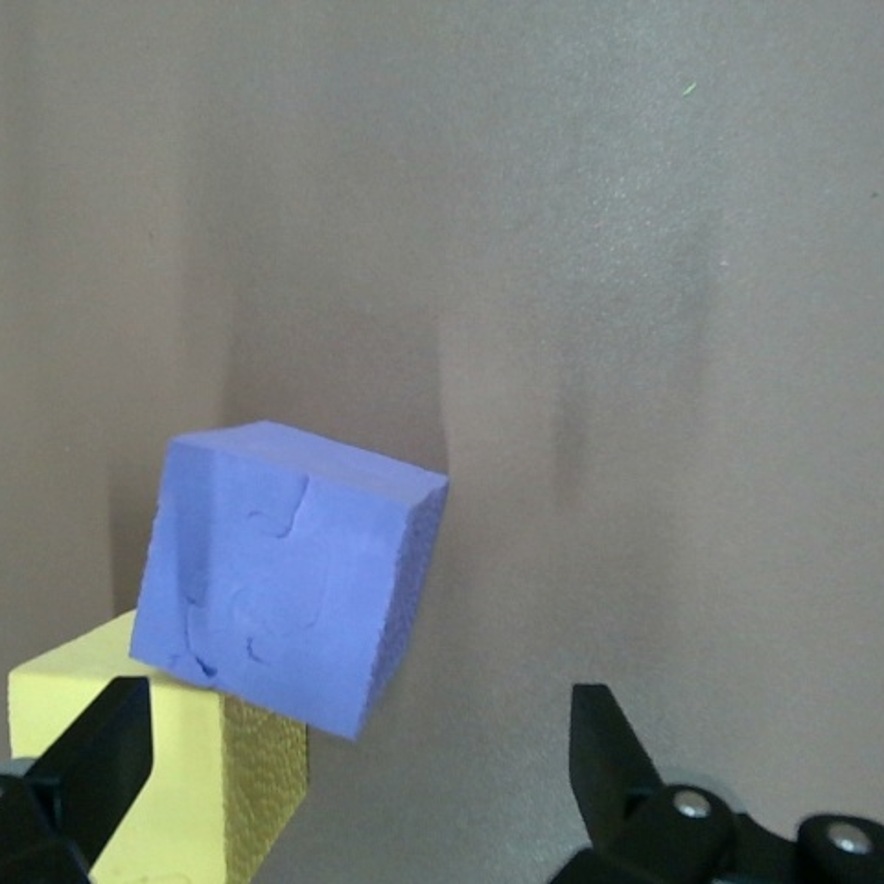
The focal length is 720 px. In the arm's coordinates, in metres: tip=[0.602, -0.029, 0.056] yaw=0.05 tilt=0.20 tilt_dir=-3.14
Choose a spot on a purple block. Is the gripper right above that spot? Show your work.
Purple block: pixel (293, 535)
Spot straight below the gripper: (369, 707)
Error right in the image ≈ -0.017 m
Error up in the image ≈ 0.042 m
Image right, in the arm's axes = (cos(yaw), sin(yaw)) = (cos(0.05), sin(0.05)) = (0.999, 0.050)
Image up, in the arm's axes = (-sin(yaw), cos(yaw)) = (-0.050, 0.999)
Move = error right * image right + error up * image up = -0.017 * (0.999, 0.050) + 0.042 * (-0.050, 0.999) = (-0.019, 0.041) m
New position = tip + move = (0.602, -0.029) + (-0.019, 0.041) = (0.583, 0.012) m
Distance to move = sqrt((-0.019)^2 + 0.041^2) = 0.045 m
Lined up (within 0.02 m)? 0.045 >= 0.02, so no
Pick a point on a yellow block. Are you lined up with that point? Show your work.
Yellow block: pixel (227, 783)
Spot straight below the gripper: (369, 707)
Error right in the image ≈ -0.038 m
Error up in the image ≈ -0.023 m
Image right, in the arm's axes = (cos(yaw), sin(yaw)) = (cos(0.05), sin(0.05)) = (0.999, 0.050)
Image up, in the arm's axes = (-sin(yaw), cos(yaw)) = (-0.050, 0.999)
Move = error right * image right + error up * image up = -0.038 * (0.999, 0.050) + (-0.023) * (-0.050, 0.999) = (-0.037, -0.025) m
New position = tip + move = (0.602, -0.029) + (-0.037, -0.025) = (0.565, -0.054) m
Distance to move = sqrt((-0.037)^2 + (-0.025)^2) = 0.045 m
Lined up (within 0.02 m)? 0.045 >= 0.02, so no
